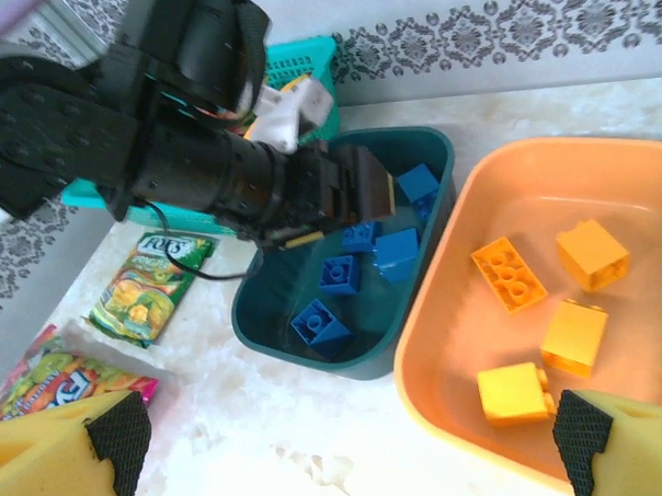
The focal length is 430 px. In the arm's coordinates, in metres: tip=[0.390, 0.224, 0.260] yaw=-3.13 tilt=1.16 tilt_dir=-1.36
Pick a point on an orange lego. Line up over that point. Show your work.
Orange lego: pixel (515, 395)
Going straight down, the gripper lands: below the picture
Error right in the picture ≈ 0.021 m
Error up in the picture ≈ 0.067 m
Picture right, in the arm's axes = (cos(yaw), sin(yaw)) = (cos(-3.13), sin(-3.13)) = (-1.000, -0.012)
Picture up, in the arm's axes = (-sin(yaw), cos(yaw)) = (0.012, -1.000)
Move = error right * picture right + error up * picture up = 0.021 * (-1.000, -0.012) + 0.067 * (0.012, -1.000) = (-0.020, -0.067) m
Goal = tip + move = (0.390, 0.224) + (-0.020, -0.067) = (0.370, 0.157) m
Distance to move = sqrt((-0.020)^2 + (-0.067)^2) = 0.070 m
Already lined up (within 0.02 m)? 0.070 >= 0.02, so no
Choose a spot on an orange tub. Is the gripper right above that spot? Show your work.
Orange tub: pixel (534, 187)
Going straight down, the gripper lands: below the picture
Error right in the picture ≈ 0.076 m
Error up in the picture ≈ 0.244 m
Picture right, in the arm's axes = (cos(yaw), sin(yaw)) = (cos(-3.13), sin(-3.13)) = (-1.000, -0.012)
Picture up, in the arm's axes = (-sin(yaw), cos(yaw)) = (0.012, -1.000)
Move = error right * picture right + error up * picture up = 0.076 * (-1.000, -0.012) + 0.244 * (0.012, -1.000) = (-0.073, -0.245) m
Goal = tip + move = (0.390, 0.224) + (-0.073, -0.245) = (0.317, -0.021) m
Distance to move = sqrt((-0.073)^2 + (-0.245)^2) = 0.256 m
Lined up (within 0.02 m)? 0.256 >= 0.02, so no
